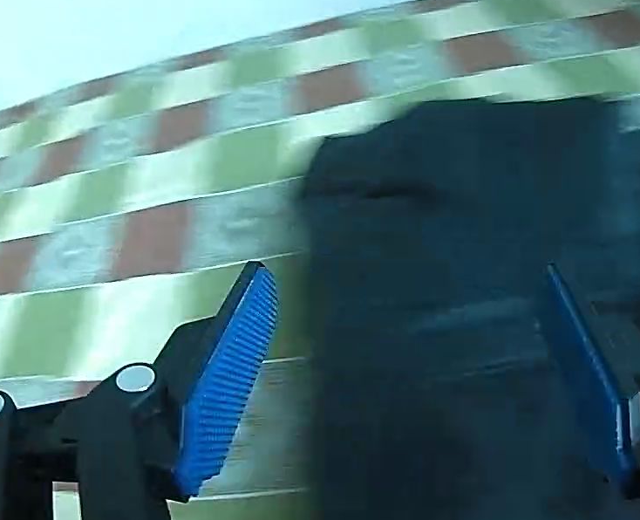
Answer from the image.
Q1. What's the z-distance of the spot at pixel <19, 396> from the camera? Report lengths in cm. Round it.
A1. Around 40 cm.

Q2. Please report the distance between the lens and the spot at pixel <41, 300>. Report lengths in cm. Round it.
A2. Around 49 cm.

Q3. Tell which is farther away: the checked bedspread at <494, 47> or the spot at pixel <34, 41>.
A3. The spot at pixel <34, 41>.

